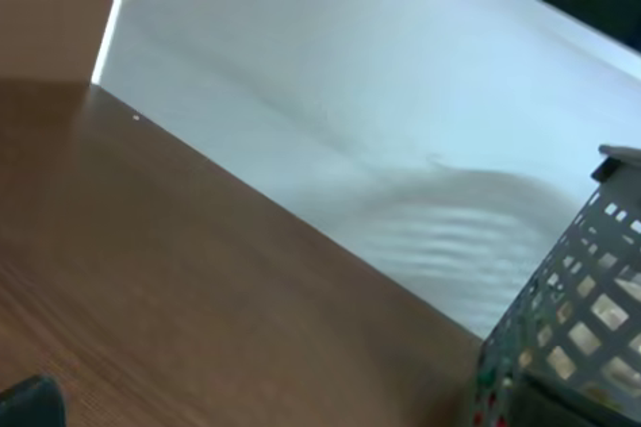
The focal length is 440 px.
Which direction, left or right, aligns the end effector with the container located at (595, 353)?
right
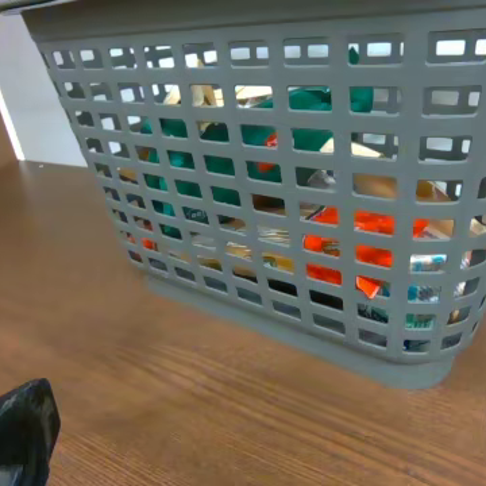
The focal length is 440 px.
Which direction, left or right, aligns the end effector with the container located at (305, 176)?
right
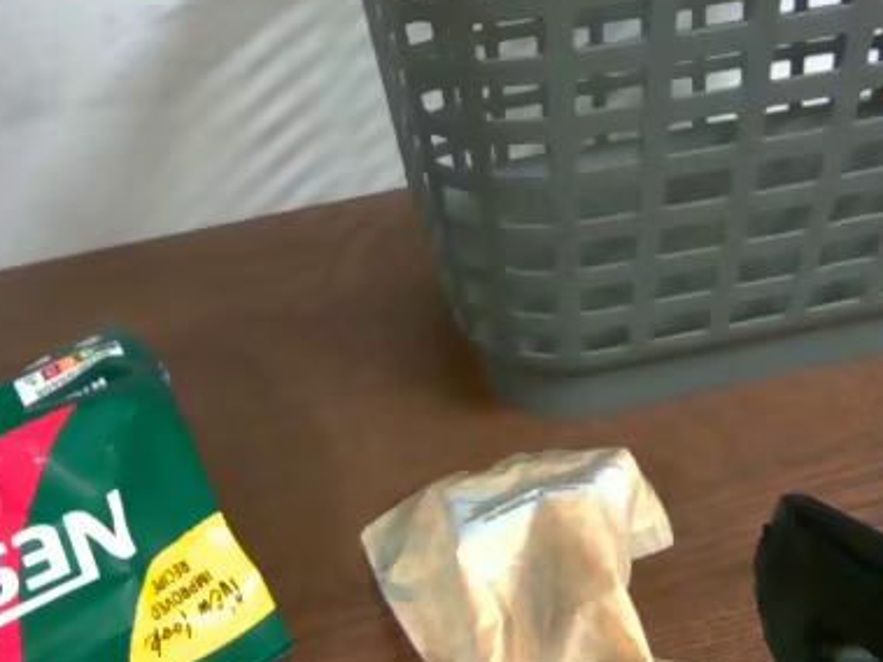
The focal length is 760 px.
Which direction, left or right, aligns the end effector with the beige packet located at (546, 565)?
right
